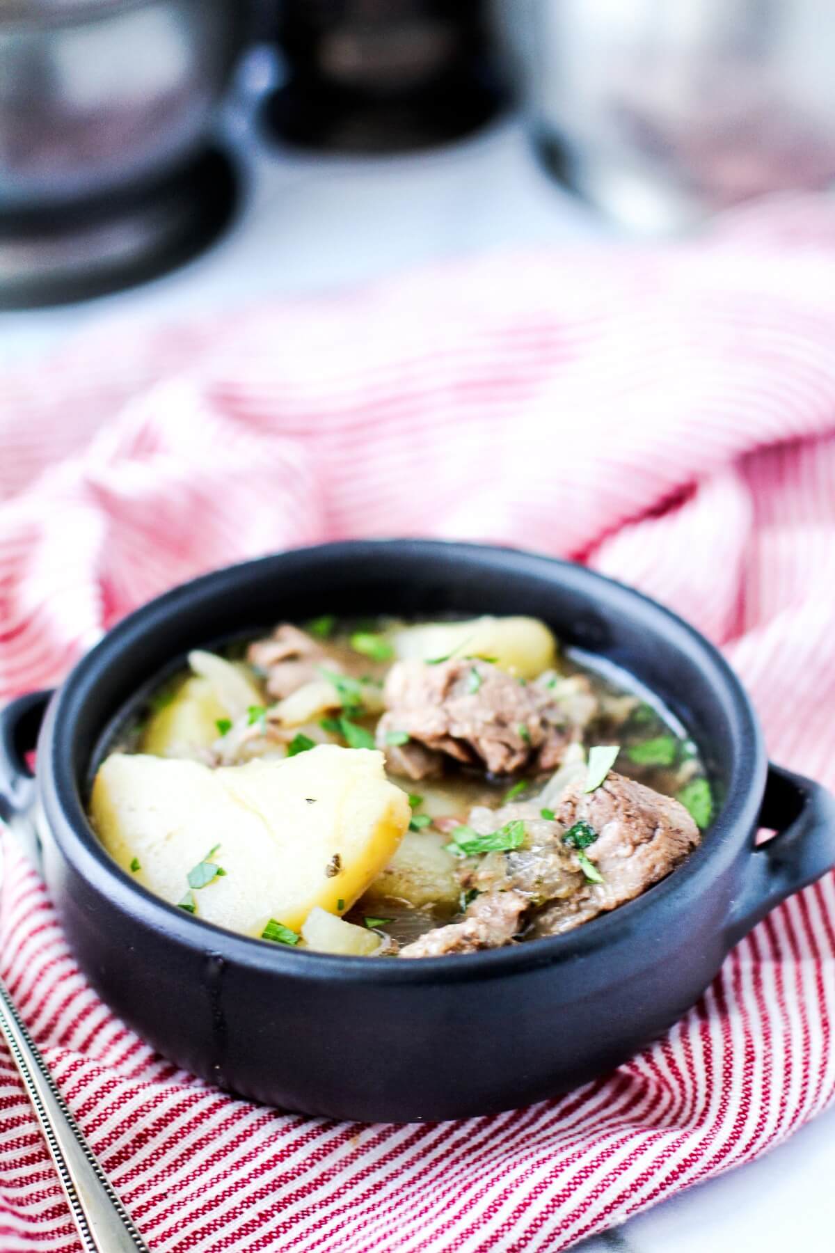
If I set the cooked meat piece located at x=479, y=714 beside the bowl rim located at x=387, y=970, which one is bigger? the bowl rim
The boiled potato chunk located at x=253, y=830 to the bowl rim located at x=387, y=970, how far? about 45 mm
